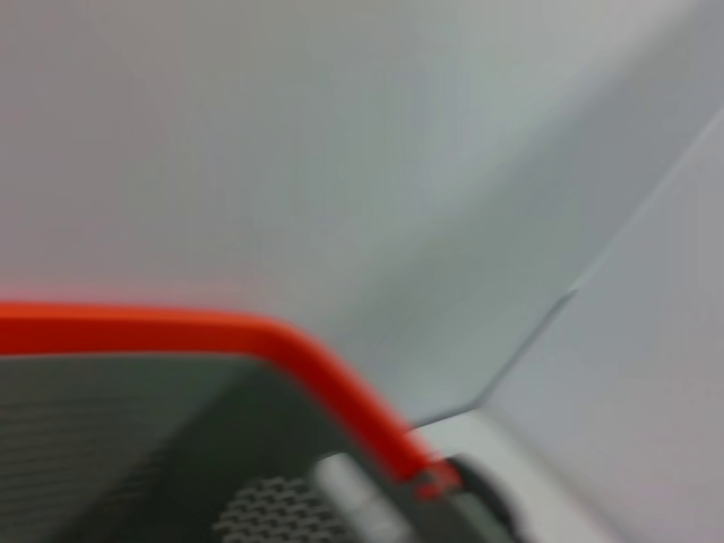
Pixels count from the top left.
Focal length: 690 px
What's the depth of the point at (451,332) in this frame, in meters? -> Its depth is about 0.680 meters.
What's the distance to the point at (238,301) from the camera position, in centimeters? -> 39.2 centimeters, roughly.
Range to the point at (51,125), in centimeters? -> 24.2 centimeters.
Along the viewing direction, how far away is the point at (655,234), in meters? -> About 0.817 meters.
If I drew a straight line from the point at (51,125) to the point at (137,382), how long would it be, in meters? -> ~0.155 meters
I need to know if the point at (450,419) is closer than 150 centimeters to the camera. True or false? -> True.
